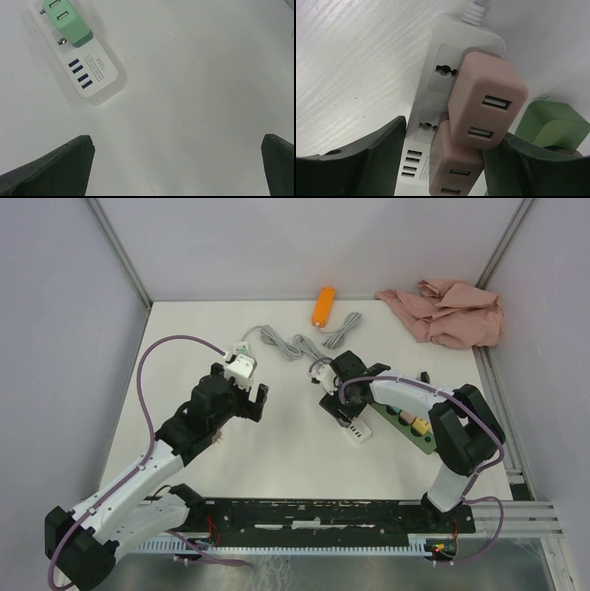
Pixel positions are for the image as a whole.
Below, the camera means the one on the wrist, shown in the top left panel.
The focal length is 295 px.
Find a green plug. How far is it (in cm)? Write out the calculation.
Position in the image: (66, 18)
Endpoints: (56, 27), (76, 13)
Apparent span = sqrt((76 - 56)^2 + (27 - 13)^2) = 24 px
Physical span ≈ 2.5 cm
Distance = focal length * physical span / apparent span = 295 * 2.5 / 24 = 30.7 cm
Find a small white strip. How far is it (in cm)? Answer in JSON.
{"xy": [102, 79], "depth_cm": 32.1}
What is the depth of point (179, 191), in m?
0.313
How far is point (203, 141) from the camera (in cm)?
32.4
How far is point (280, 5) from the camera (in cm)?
35.8
